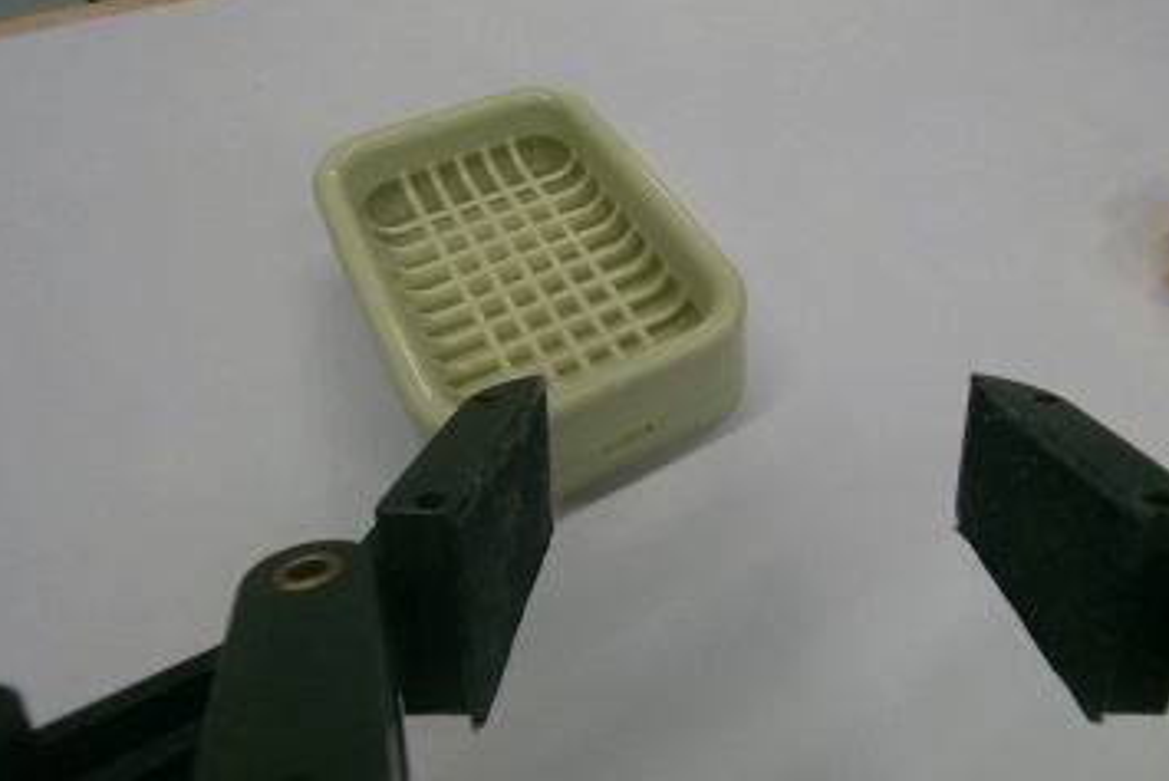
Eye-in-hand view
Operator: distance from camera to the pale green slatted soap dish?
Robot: 8.1 inches
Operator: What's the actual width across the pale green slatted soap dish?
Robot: 3.2 inches
